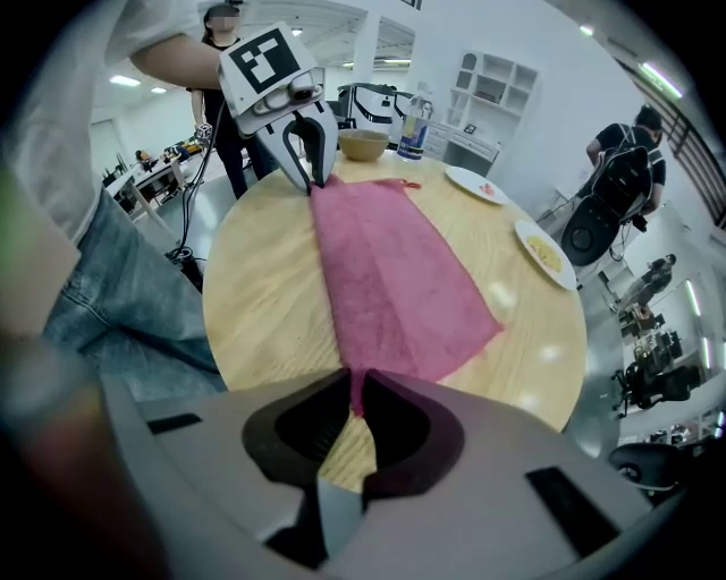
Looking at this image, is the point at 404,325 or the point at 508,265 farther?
the point at 508,265

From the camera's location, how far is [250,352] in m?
0.110

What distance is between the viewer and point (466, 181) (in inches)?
12.16

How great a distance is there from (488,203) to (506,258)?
162 mm

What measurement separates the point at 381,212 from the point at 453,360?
18.4 cm

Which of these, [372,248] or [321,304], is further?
[372,248]

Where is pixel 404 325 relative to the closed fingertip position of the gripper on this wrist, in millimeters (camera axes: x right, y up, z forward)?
(41, 21, 24)

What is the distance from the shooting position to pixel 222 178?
1.707 metres

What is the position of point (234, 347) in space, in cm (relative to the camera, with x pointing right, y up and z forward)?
(-9.8, -4.8, 11.0)

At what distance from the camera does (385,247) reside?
175 mm

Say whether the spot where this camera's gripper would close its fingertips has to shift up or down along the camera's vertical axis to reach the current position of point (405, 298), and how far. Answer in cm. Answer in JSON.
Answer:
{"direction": "up", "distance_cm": 4.1}

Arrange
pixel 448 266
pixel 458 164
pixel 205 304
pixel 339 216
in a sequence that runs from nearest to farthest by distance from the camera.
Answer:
pixel 205 304
pixel 448 266
pixel 339 216
pixel 458 164

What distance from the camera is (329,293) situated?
0.465 ft

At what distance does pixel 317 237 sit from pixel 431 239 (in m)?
0.131

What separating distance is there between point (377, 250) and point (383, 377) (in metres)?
0.120

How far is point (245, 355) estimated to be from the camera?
0.109 m

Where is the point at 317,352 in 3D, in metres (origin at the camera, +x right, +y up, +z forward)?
(-0.031, -0.049, 0.116)

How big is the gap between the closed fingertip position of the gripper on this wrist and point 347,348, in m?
0.014

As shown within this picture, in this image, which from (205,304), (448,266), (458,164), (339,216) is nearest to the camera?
(205,304)

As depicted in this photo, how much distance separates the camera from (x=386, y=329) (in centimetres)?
12.8

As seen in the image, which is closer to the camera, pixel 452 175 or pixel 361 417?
pixel 361 417

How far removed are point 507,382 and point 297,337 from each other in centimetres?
18.0

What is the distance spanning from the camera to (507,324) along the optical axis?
5.42 inches

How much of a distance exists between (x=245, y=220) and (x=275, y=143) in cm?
10.1

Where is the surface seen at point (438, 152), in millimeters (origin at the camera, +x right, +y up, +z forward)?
(999, 1715, 1758)

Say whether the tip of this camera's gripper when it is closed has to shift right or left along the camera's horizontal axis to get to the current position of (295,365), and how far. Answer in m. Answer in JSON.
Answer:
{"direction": "left", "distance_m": 0.039}

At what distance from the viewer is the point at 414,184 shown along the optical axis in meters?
0.267
